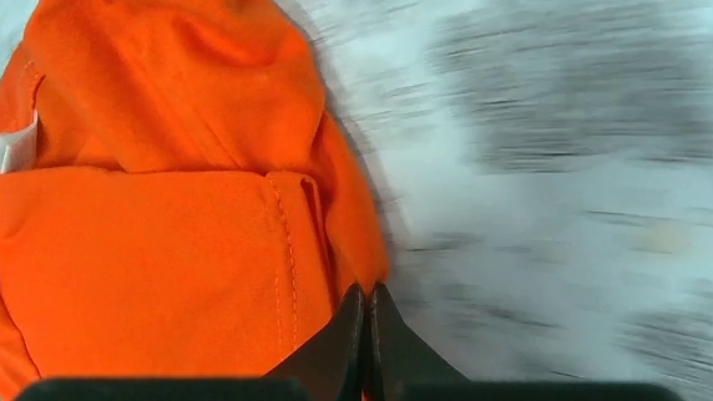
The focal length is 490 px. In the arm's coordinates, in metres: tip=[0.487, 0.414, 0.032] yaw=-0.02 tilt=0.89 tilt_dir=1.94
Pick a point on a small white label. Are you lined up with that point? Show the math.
Small white label: at (11, 146)
Where the gripper would land if it went straight down: (377, 291)
Gap right in the picture: about -0.174 m
Gap up in the picture: about 0.053 m
Picture right, in the arm's axes = (cos(yaw), sin(yaw)) = (cos(-0.02), sin(-0.02)) = (1.000, -0.020)
Picture up, in the arm's axes = (-sin(yaw), cos(yaw)) = (0.020, 1.000)
Move = gap right * picture right + gap up * picture up = -0.174 * (1.000, -0.020) + 0.053 * (0.020, 1.000) = (-0.173, 0.056) m
New position = tip + move = (0.487, 0.414) + (-0.173, 0.056) = (0.314, 0.470) m
Distance to move = sqrt((-0.173)^2 + 0.056^2) = 0.182 m
Lined up (within 0.02 m)? 0.182 >= 0.02, so no
